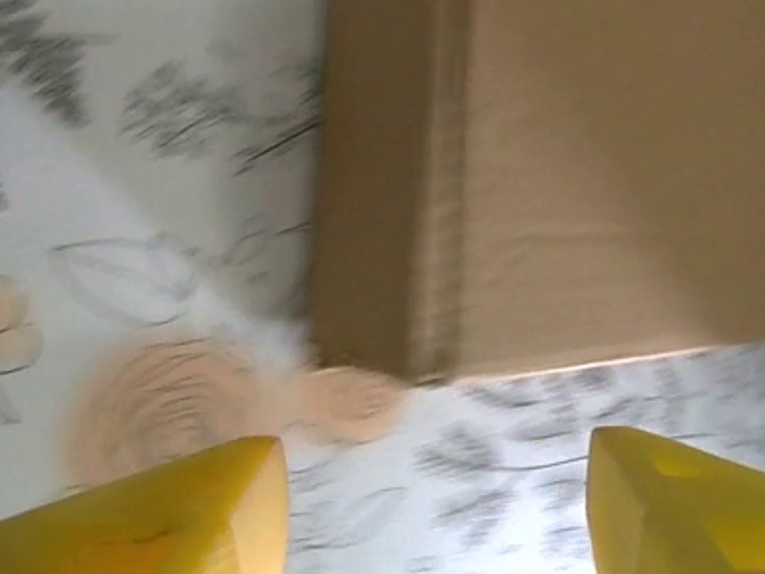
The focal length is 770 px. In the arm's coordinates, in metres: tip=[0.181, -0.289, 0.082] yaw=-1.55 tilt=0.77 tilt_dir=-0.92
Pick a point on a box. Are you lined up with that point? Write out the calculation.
Box: at (625, 44)
Where the gripper would land if it went straight down: (210, 358)
Error right in the image ≈ 0.070 m
Error up in the image ≈ 0.062 m
Image right, in the arm's axes = (cos(yaw), sin(yaw)) = (cos(-1.55), sin(-1.55)) = (0.021, -1.000)
Image up, in the arm's axes = (-sin(yaw), cos(yaw)) = (1.000, 0.021)
Move = error right × image right + error up × image up = 0.070 × (0.021, -1.000) + 0.062 × (1.000, 0.021) = (0.063, -0.069) m
New position = tip + move = (0.181, -0.289) + (0.063, -0.069) = (0.244, -0.358) m
Distance to move = √(0.063² + (-0.069)²) = 0.093 m
Lined up (within 0.02 m)? 0.093 ≥ 0.02, so no
